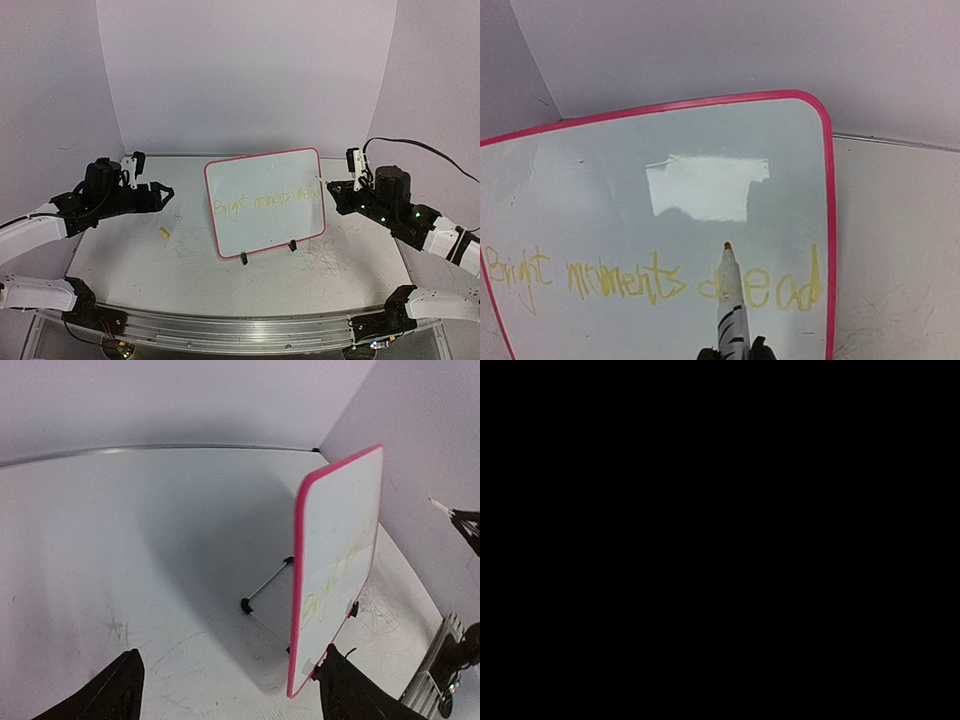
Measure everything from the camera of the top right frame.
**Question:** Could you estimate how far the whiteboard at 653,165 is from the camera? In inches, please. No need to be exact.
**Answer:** 9in

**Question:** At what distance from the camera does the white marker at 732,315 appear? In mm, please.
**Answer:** 103mm

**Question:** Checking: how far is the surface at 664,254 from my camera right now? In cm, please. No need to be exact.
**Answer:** 24cm

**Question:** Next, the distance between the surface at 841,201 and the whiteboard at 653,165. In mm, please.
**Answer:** 310mm

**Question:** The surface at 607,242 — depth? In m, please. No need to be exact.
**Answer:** 0.25m

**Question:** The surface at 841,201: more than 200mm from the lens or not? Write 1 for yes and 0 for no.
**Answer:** 1

